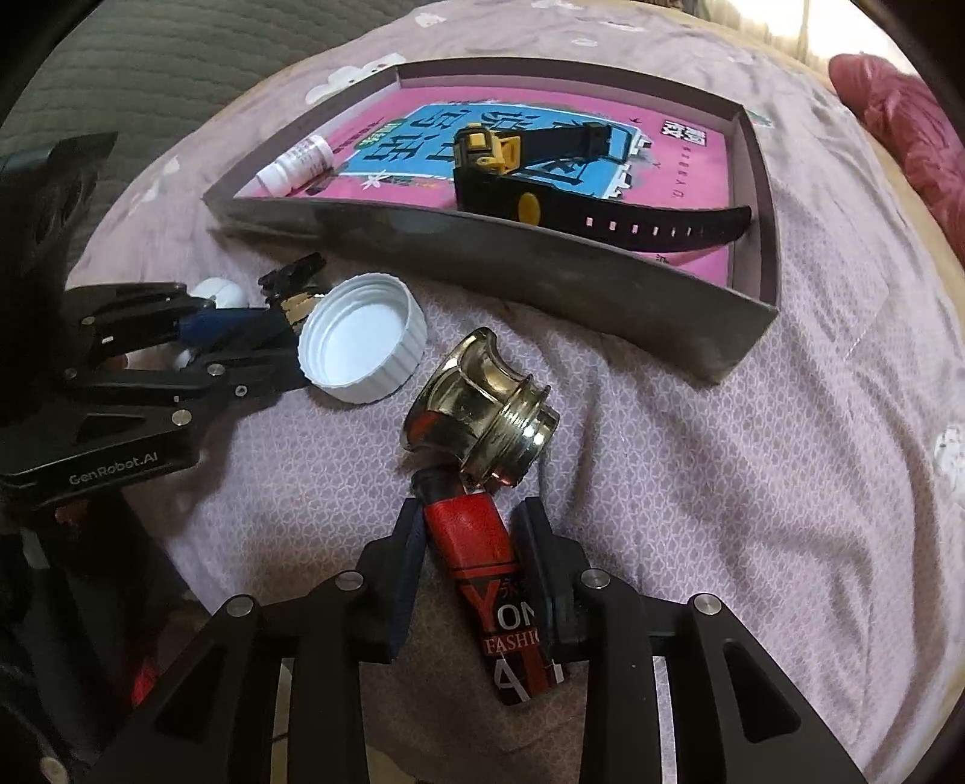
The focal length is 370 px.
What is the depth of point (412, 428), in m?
0.105
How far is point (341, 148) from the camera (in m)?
0.204
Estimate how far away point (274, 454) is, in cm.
12.5
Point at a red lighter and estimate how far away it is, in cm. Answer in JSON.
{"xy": [470, 537], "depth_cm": 9.9}
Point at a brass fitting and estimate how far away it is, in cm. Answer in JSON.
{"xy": [480, 412], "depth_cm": 9.6}
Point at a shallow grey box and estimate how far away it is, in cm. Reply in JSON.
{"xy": [701, 327], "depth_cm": 9.3}
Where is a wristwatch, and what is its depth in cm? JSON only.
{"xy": [487, 156], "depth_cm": 10.3}
